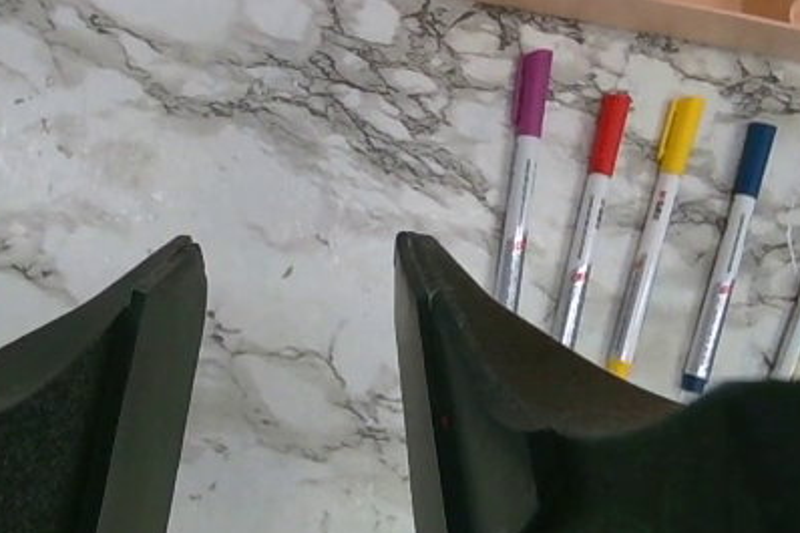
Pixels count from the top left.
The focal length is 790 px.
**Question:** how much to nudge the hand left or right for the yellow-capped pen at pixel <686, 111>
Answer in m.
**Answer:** Best guess: 0.179 meters to the right.

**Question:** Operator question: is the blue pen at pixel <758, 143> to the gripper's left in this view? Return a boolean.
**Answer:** False

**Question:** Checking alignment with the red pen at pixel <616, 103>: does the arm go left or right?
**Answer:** The answer is right.

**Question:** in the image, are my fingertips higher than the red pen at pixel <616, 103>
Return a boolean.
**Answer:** False.

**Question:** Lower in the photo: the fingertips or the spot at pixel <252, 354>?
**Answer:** In the photo, the spot at pixel <252, 354> appears lower than the fingertips.

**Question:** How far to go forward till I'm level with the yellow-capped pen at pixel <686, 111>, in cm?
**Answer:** Around 17.6 centimeters forward.

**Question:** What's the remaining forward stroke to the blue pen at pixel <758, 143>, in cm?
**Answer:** I'd say 17.0 centimeters.

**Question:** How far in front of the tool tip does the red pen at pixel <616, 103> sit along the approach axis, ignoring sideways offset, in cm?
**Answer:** Close to 17.2 centimeters.

